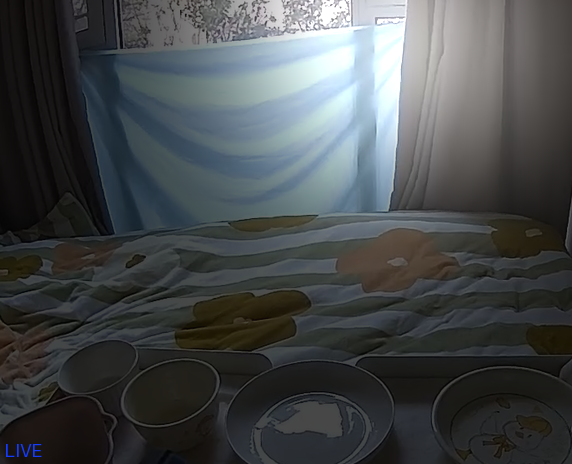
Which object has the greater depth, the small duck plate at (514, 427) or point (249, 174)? Point (249, 174)
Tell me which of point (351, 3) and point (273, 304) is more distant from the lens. Point (351, 3)
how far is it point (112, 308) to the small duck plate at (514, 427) 1.01 m
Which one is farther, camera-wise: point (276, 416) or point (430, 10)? Point (430, 10)
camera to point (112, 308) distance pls 1.21 m
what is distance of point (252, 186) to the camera 1.80 m
